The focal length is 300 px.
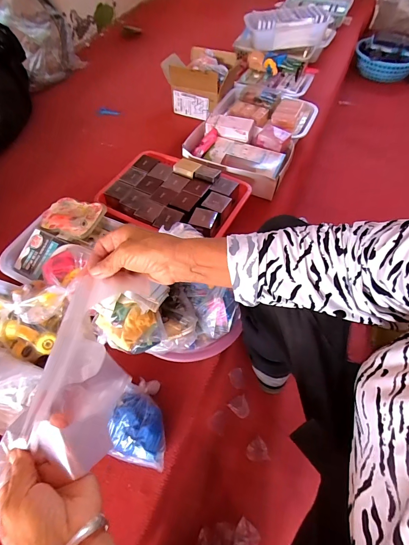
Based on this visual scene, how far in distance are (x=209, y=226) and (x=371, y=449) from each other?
0.48 m

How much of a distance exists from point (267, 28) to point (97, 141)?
74.4cm

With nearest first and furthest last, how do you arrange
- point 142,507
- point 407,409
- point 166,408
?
point 407,409 < point 142,507 < point 166,408

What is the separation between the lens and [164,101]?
101.0 centimetres

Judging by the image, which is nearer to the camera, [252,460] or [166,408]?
[166,408]

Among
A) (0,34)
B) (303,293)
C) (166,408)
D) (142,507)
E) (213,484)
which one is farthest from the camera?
(0,34)

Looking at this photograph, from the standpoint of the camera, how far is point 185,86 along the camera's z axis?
96.1 centimetres

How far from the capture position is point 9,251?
653 mm

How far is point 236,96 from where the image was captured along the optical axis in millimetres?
971

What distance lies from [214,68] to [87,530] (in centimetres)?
110.3

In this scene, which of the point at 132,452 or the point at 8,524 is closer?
the point at 8,524

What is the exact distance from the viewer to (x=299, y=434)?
0.32m

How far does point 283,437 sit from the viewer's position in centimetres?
67.3

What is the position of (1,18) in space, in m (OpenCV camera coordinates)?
(-0.781, -0.979, 1.096)

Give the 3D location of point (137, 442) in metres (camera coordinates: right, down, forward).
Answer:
(-0.102, 0.256, 0.461)

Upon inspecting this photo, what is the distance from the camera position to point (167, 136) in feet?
3.61

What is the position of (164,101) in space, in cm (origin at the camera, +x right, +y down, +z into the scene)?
(-13.8, -58.7, 101.1)

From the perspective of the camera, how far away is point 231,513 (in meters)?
0.60

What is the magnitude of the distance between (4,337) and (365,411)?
1.687ft

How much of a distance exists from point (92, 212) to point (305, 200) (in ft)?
3.16

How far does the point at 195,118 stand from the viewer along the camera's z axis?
103.6 centimetres

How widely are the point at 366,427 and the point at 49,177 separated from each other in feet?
3.72

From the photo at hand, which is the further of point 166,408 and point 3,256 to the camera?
point 3,256
